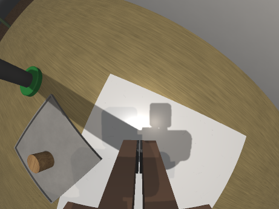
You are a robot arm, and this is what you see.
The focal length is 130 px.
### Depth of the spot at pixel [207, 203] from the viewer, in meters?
0.239 meters

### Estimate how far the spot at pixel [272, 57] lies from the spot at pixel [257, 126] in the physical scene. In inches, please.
10.5 inches

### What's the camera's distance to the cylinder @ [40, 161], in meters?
0.220 meters

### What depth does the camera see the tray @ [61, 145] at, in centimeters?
27.3 centimeters

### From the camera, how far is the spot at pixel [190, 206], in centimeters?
24.0 centimeters

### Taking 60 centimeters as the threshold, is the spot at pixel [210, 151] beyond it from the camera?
no

